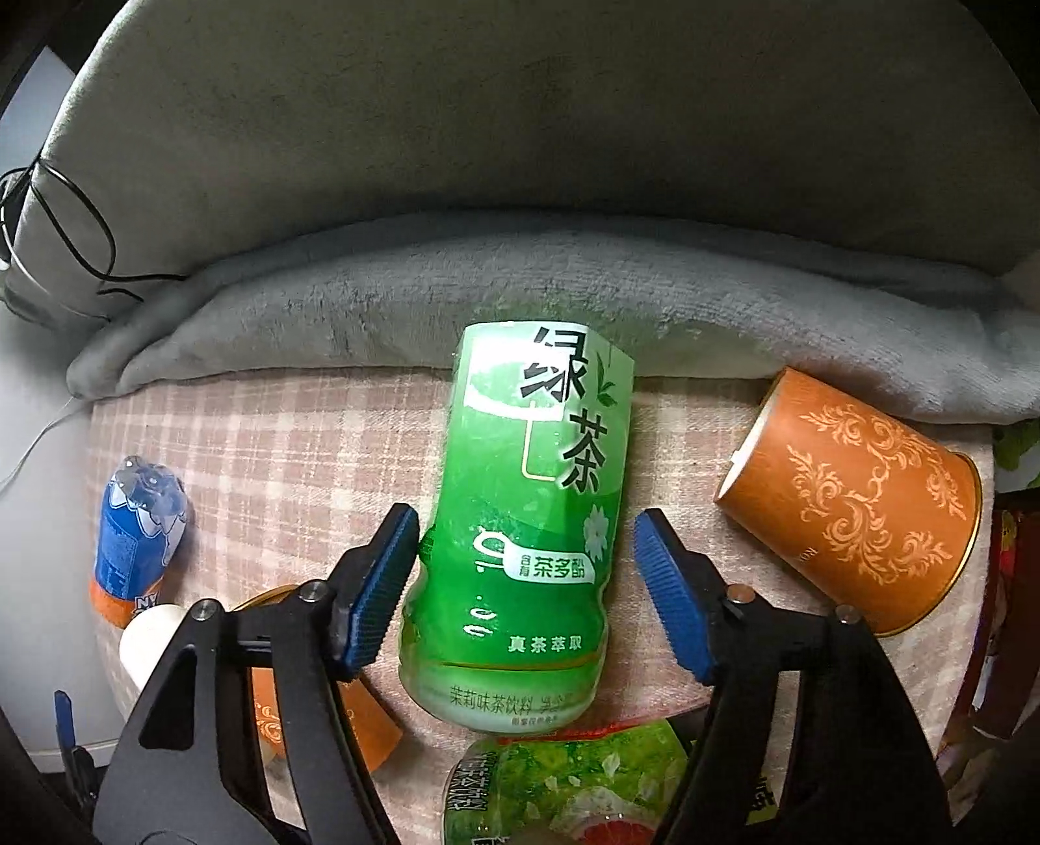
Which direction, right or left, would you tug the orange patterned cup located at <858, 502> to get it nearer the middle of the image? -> left
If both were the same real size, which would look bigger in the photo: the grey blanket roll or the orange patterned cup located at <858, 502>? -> the orange patterned cup
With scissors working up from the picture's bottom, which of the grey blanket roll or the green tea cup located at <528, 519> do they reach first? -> the green tea cup
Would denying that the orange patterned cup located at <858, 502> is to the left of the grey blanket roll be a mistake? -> no
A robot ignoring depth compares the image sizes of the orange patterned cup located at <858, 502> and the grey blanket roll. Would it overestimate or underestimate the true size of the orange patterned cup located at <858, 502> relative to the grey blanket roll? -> overestimate
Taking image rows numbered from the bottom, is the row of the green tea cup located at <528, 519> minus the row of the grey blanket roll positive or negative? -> negative
